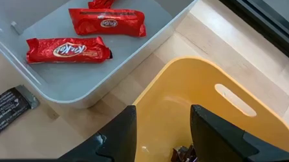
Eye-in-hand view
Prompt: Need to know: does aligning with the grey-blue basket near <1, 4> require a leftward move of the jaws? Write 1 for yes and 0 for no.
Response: 1

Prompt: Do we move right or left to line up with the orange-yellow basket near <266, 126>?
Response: Right.

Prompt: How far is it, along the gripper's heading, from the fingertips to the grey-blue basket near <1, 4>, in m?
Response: 0.119 m.

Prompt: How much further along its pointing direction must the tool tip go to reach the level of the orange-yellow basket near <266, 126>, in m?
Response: 0.071 m.

